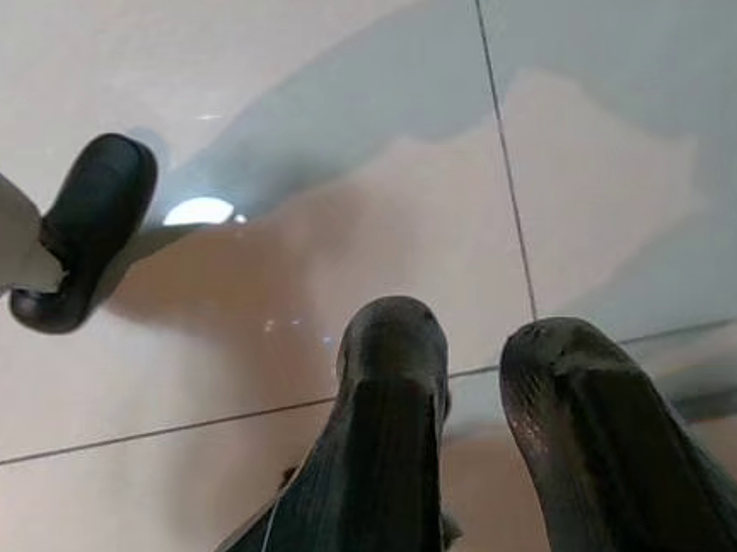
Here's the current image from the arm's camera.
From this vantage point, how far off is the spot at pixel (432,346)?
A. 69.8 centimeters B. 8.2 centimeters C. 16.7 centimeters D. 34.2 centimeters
B. 8.2 centimeters
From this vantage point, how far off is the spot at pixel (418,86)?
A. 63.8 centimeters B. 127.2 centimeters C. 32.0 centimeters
A. 63.8 centimeters
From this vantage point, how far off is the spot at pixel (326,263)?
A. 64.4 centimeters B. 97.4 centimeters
A. 64.4 centimeters
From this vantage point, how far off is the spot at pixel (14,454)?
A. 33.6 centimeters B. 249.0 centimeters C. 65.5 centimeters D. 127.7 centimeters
C. 65.5 centimeters
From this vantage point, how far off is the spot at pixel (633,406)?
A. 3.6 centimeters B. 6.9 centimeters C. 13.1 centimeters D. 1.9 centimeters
B. 6.9 centimeters
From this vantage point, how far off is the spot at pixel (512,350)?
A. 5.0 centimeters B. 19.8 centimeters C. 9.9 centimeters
C. 9.9 centimeters
